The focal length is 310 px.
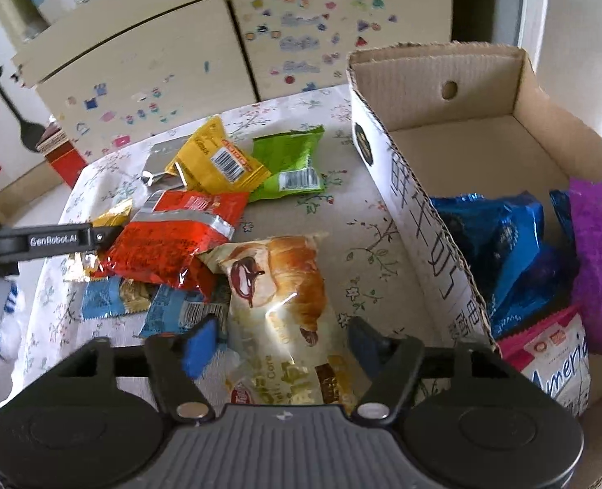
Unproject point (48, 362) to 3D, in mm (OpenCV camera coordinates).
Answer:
(-216, 101, 180)

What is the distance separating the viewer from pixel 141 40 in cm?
23.7

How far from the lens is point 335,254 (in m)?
0.20

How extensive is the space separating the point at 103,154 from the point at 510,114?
0.50 meters

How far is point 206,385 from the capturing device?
0.16 meters

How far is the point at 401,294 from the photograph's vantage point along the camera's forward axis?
176 mm

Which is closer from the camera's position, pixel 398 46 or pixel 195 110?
pixel 398 46

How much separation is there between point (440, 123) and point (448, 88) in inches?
1.40

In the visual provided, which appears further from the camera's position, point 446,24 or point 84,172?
point 84,172

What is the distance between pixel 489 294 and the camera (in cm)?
12.4

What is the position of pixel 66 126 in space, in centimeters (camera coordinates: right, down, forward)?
(-30.1, -15.6, 28.8)

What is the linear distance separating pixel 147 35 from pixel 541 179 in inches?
15.79

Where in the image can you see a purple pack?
(598, 257)

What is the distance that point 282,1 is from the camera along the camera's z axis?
0.24m

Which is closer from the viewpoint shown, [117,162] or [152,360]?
[152,360]

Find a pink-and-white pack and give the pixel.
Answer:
[552, 360]

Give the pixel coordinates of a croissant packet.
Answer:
(285, 298)

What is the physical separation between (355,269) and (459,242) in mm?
69

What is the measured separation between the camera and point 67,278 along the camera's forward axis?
22.7 centimetres

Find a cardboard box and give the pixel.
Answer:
(417,232)

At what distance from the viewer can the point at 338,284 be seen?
0.19m
